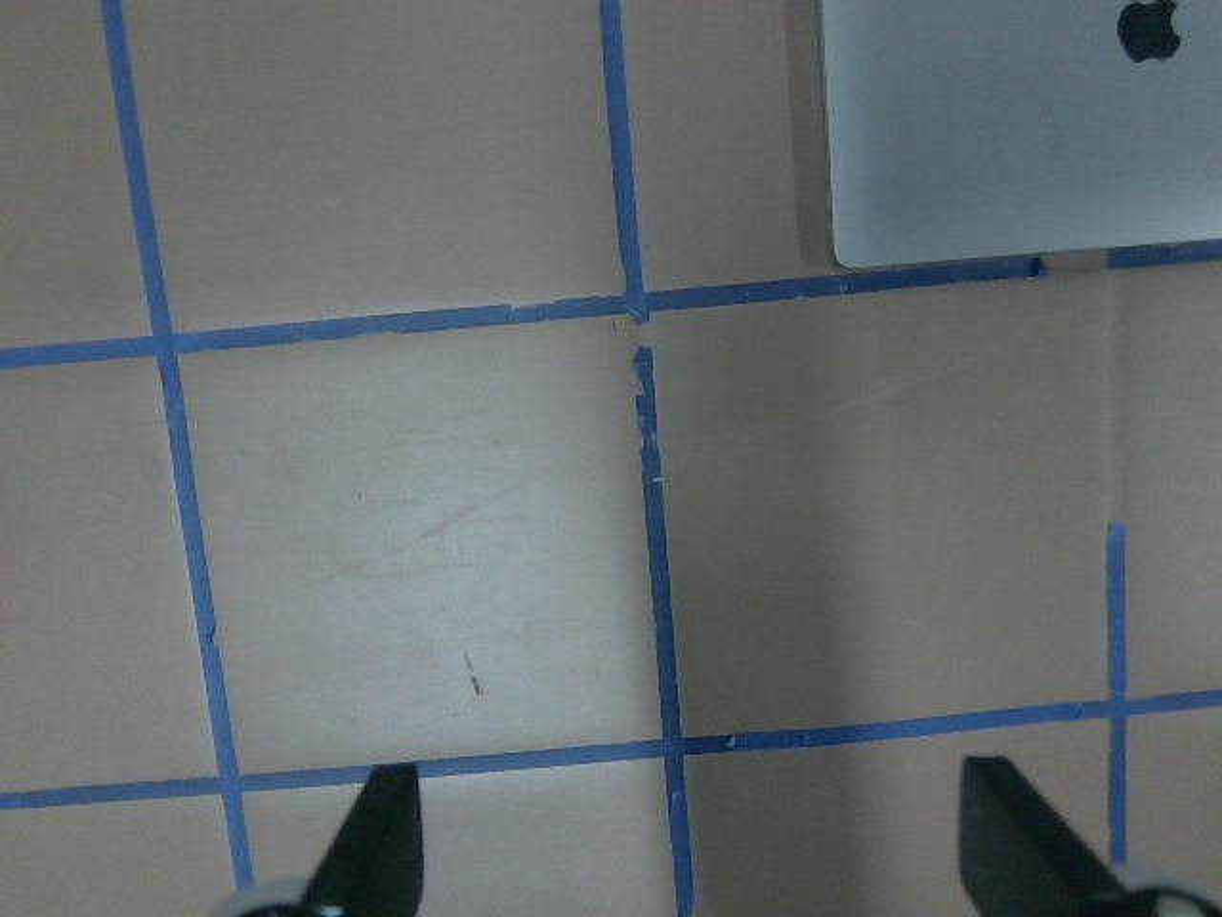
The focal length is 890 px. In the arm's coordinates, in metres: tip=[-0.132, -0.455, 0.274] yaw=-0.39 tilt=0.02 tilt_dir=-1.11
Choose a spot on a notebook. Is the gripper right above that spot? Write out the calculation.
Notebook: at (1012, 134)
Where the gripper would land: (635, 499)
Gap right in the image ≈ 0.184 m
Gap up in the image ≈ 0.175 m
Image right, in the arm's axes = (cos(yaw), sin(yaw)) = (cos(-0.39), sin(-0.39)) = (0.925, -0.380)
Image up, in the arm's axes = (-sin(yaw), cos(yaw)) = (0.380, 0.925)
Move = gap right · image right + gap up · image up = 0.184 · (0.925, -0.380) + 0.175 · (0.380, 0.925) = (0.237, 0.092) m
Target = tip + move = (-0.132, -0.455) + (0.237, 0.092) = (0.105, -0.363) m
Distance to move = √(0.237² + 0.092²) = 0.254 m
Lined up (within 0.02 m)? 0.254 ≥ 0.02, so no
